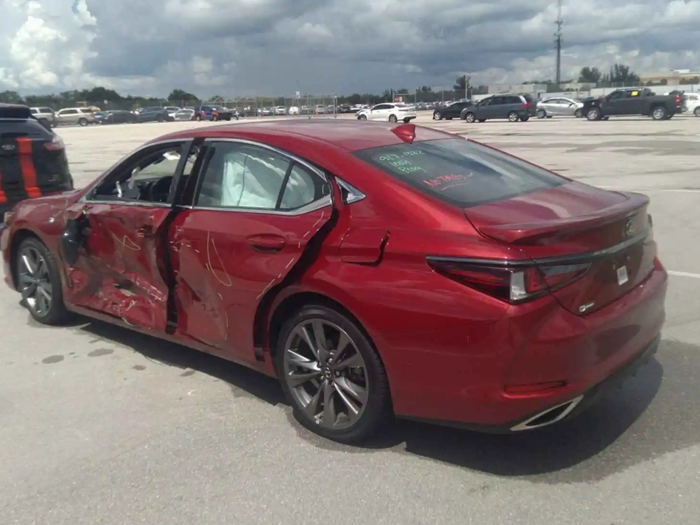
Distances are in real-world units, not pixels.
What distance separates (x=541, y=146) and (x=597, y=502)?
68.4ft

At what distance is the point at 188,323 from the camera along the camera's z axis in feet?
14.6

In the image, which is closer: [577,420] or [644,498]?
[644,498]

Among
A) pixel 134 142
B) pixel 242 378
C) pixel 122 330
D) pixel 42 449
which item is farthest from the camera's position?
pixel 134 142

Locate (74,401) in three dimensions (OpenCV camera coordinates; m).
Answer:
(-1.68, 0.85, 4.42)

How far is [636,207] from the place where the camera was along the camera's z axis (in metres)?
3.73

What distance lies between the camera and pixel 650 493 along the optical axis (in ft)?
10.5

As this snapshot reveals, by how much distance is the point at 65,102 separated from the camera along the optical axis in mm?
78402

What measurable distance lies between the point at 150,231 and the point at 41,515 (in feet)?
6.22

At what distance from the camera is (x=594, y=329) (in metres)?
3.24

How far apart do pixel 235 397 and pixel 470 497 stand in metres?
1.72

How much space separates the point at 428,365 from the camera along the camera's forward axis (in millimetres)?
3268

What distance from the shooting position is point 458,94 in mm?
79006

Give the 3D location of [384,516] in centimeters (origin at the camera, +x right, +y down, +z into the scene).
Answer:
(15, 110, 313)

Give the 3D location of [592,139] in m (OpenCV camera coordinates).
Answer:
(8.60, -4.36, 25.15)

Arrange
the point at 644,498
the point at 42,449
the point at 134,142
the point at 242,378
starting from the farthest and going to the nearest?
the point at 134,142 → the point at 242,378 → the point at 42,449 → the point at 644,498

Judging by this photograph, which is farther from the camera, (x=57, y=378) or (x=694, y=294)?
(x=694, y=294)

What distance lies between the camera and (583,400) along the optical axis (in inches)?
129

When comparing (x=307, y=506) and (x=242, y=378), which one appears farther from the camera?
(x=242, y=378)

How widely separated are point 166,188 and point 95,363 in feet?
4.43

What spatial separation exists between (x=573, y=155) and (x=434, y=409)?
17239 millimetres

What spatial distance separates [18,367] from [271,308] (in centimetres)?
224

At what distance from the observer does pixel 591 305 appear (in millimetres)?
3273
